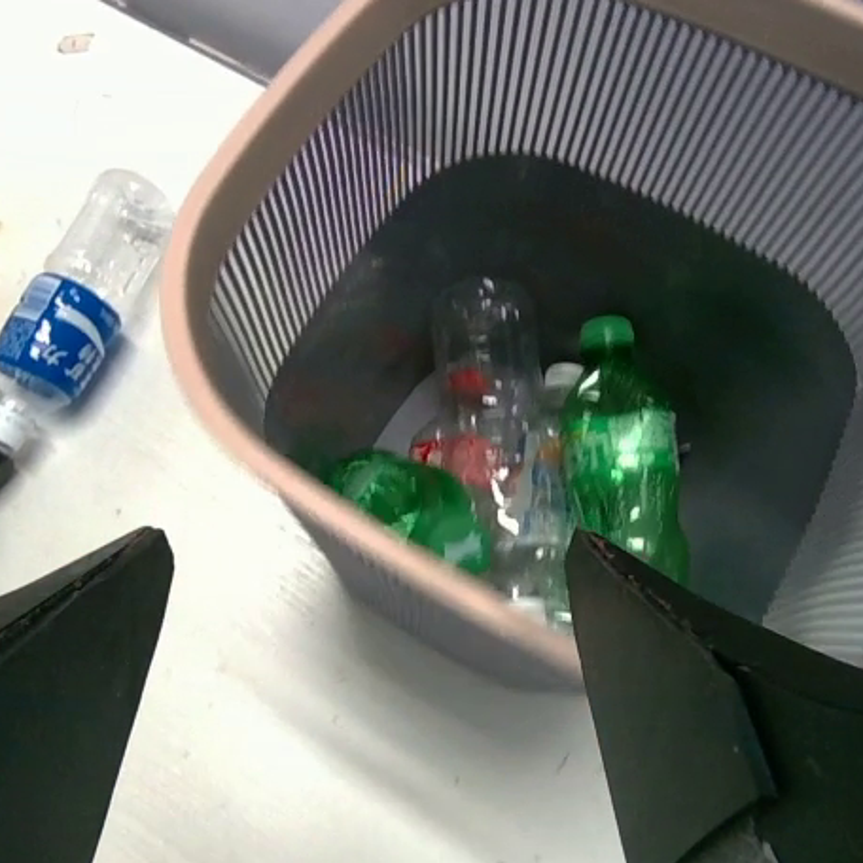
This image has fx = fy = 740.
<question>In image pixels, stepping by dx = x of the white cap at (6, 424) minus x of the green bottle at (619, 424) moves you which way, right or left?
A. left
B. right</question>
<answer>A.</answer>
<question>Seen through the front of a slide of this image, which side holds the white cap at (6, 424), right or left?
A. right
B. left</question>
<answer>B.</answer>
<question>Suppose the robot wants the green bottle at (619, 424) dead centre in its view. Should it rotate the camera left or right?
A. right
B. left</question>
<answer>A.</answer>
